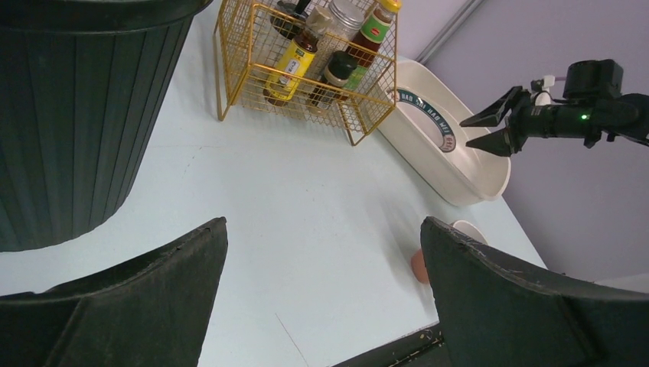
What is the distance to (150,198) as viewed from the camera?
37.2cm

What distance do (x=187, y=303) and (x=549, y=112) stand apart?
0.62 metres

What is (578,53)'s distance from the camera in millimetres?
745

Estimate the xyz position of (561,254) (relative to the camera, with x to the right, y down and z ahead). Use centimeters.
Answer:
(56.3, 17.1, 78.3)

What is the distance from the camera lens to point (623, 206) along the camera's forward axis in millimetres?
692

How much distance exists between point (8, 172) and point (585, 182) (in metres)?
0.95

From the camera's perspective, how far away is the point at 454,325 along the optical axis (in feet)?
0.36

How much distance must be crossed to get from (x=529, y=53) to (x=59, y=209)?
0.98 metres

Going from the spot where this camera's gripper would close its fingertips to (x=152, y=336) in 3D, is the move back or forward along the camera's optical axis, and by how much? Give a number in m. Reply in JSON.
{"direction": "back", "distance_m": 0.064}

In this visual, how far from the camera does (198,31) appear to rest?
57.1 centimetres

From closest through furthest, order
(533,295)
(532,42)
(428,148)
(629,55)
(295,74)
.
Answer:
(533,295), (295,74), (428,148), (629,55), (532,42)

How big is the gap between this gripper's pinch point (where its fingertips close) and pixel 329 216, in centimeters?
35.0

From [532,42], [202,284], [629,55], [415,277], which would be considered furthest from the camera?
[532,42]

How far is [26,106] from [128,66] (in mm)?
49

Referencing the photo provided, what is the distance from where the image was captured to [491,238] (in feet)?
2.31

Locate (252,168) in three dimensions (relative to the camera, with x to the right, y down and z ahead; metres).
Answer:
(-0.106, -0.022, 0.470)

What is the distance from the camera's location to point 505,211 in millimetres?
804

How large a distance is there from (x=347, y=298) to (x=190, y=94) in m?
0.37

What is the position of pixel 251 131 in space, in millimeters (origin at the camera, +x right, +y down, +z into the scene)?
(-116, -81, 508)

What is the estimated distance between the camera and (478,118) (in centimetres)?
62.0

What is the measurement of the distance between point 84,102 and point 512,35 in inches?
38.55

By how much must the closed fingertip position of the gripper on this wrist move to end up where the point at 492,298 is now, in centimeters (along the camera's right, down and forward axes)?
(4.5, 1.1, -6.4)

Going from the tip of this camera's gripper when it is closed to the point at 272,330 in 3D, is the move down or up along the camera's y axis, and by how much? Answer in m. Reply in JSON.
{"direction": "down", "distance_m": 0.144}

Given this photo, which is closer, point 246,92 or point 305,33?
point 305,33

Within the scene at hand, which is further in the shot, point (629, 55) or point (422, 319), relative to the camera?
point (629, 55)

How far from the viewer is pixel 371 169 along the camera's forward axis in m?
0.61

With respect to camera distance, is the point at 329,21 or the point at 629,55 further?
the point at 629,55
